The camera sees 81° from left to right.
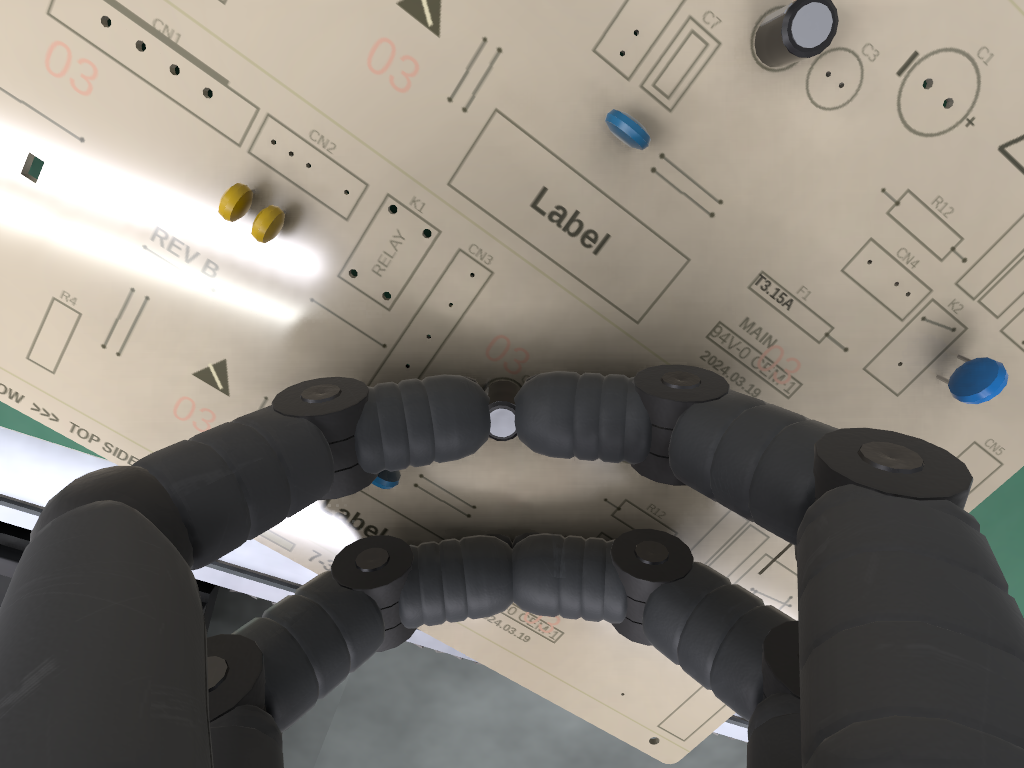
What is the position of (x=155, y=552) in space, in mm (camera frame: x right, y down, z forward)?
(-39, 19, 66)

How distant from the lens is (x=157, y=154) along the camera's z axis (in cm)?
10.3

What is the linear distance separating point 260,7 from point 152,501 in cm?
7.7

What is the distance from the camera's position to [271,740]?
8.8cm

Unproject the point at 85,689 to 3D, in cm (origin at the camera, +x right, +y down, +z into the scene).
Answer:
(-3.4, 2.4, 4.8)

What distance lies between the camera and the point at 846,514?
0.068 meters

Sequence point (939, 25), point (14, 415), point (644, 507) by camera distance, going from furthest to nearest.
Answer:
point (14, 415), point (644, 507), point (939, 25)

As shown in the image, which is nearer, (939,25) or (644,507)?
(939,25)

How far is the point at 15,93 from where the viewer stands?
100 mm

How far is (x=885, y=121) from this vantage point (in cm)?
10.0

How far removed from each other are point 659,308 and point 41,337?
0.389ft

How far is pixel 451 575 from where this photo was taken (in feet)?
0.381

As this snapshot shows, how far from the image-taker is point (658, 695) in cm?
14.7

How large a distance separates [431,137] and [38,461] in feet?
0.592

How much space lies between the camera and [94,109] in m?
0.100

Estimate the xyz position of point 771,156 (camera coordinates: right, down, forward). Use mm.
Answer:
(44, -39, 102)

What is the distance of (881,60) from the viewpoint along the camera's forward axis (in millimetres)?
97

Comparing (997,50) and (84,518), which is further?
(997,50)

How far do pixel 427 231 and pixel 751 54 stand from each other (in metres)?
0.083

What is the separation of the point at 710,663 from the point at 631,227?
7.6cm

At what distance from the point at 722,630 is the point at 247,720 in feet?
0.249

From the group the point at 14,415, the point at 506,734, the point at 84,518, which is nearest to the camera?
the point at 84,518

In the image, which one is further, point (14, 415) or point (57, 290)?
point (14, 415)
